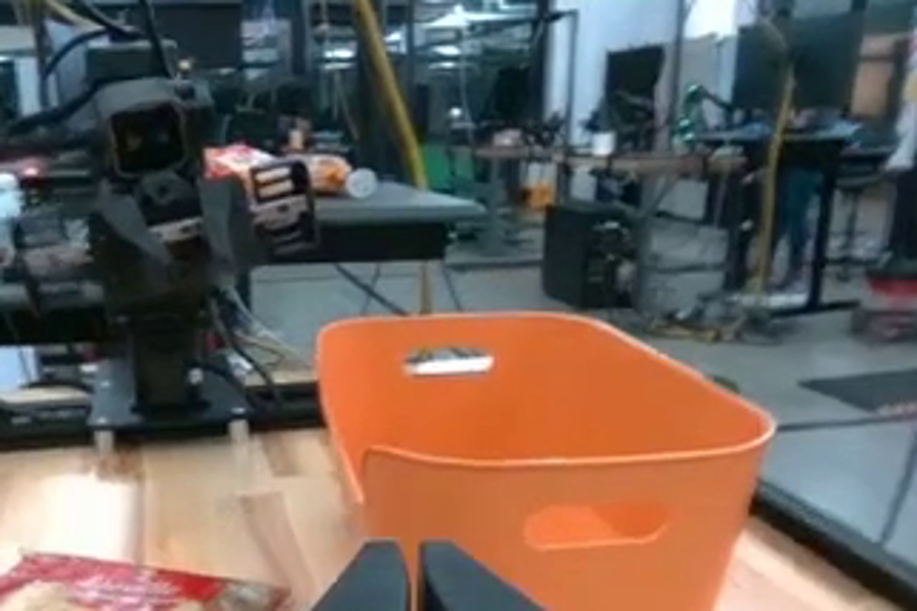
Prompt: quick check: the bags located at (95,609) left or right of the tool tip
a. left b. right
Response: a. left

Prompt: Looking at the wrist feed, should the fingers be moved up or down to point at the bags?
a. down b. up
Response: a. down

Prompt: Along the approach direction, how far is the tub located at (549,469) past the fingertips?
a. 45cm b. 7cm c. 13cm d. 24cm
Response: d. 24cm

Prompt: How far left or right of the fingertips is the tub?
a. left 7cm b. right 7cm
Response: b. right 7cm

Prompt: how far ahead of the gripper tips is the bags along its axis
a. 15cm b. 22cm c. 31cm
Response: c. 31cm

